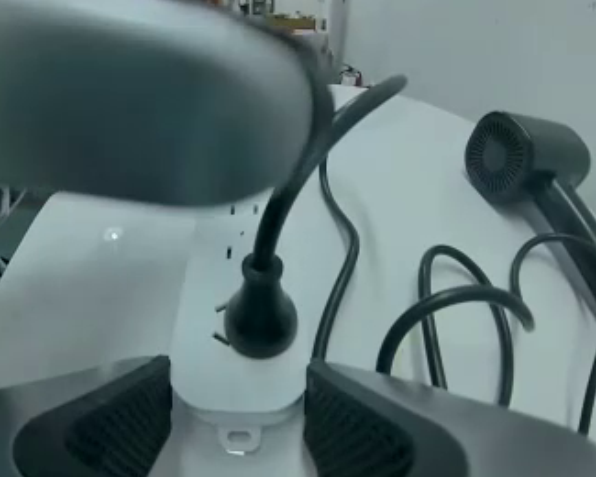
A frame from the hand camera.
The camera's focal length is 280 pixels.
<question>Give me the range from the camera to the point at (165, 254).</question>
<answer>The depth is 6.6 in.</answer>
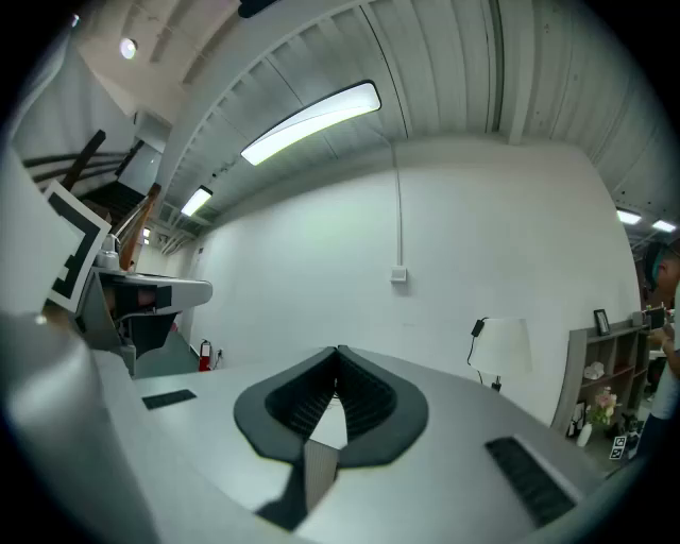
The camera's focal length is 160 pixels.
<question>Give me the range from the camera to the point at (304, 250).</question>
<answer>The depth is 49.3 in.</answer>
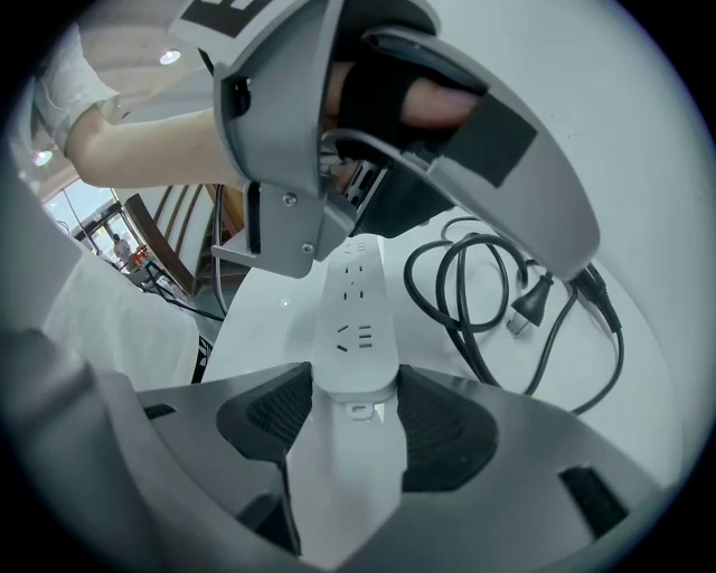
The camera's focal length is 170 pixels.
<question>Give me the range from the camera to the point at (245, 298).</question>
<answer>The depth is 7.8 in.</answer>
